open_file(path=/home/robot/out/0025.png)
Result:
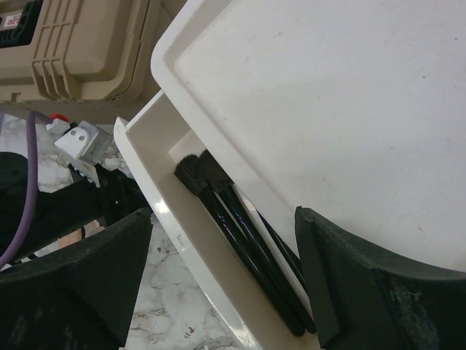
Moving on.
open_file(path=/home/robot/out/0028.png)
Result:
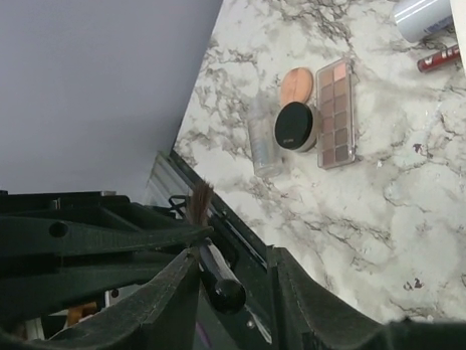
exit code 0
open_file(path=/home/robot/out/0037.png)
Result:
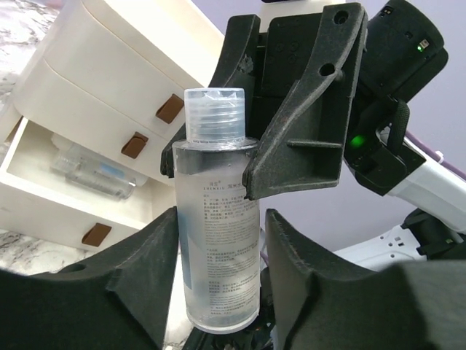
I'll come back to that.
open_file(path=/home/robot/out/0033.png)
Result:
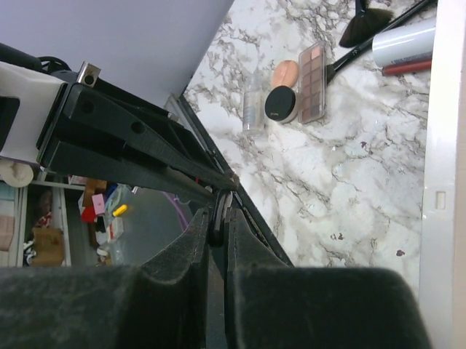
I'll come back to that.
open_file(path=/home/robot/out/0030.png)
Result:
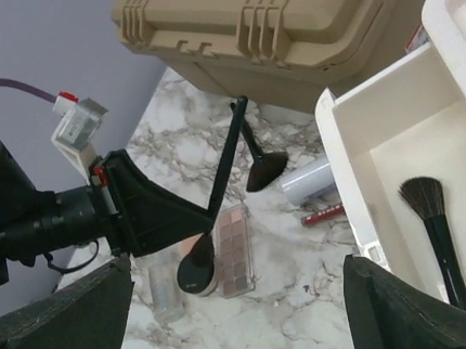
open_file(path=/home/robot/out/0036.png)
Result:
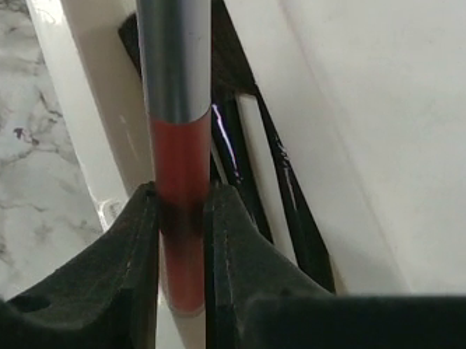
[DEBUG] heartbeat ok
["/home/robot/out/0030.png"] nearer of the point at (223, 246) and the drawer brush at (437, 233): The drawer brush at (437, 233).
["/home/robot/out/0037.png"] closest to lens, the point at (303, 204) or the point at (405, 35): The point at (405, 35).
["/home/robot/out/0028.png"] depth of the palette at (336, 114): 48.1 cm.
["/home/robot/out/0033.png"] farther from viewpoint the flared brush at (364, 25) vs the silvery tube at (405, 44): The flared brush.
